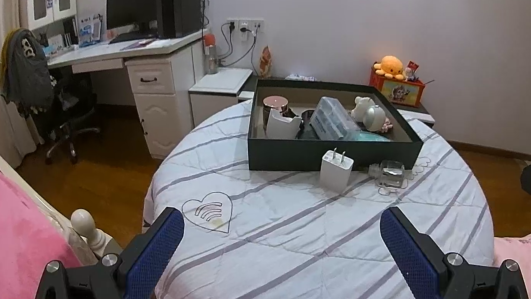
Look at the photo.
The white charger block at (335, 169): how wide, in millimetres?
Just about 41 millimetres.
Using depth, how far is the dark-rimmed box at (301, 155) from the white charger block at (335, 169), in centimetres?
My estimate is 5 centimetres.
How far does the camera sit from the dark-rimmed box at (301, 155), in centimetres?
Depth: 33 centimetres.
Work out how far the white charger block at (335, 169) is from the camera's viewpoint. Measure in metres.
0.31 metres, roughly.
